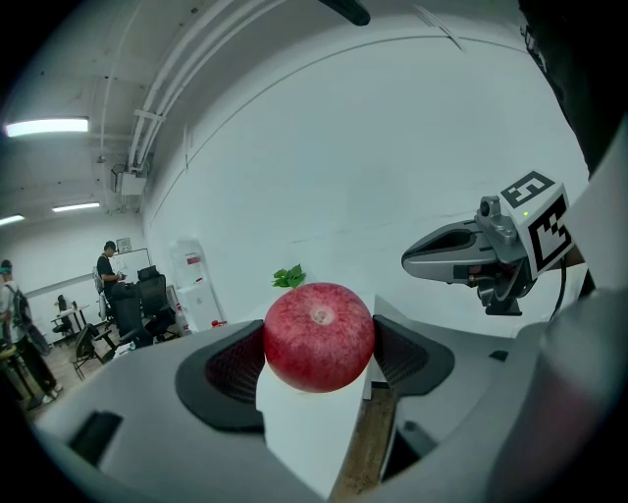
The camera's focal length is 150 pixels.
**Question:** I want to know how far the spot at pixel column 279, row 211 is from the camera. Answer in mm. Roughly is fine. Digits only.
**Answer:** 823

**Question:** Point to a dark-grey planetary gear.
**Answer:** Dark-grey planetary gear not visible.

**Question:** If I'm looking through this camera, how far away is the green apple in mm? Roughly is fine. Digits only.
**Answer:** Not in view.

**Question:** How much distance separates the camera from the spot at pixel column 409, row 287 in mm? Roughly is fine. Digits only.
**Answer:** 619

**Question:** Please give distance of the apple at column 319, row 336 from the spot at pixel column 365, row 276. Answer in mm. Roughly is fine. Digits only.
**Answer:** 682

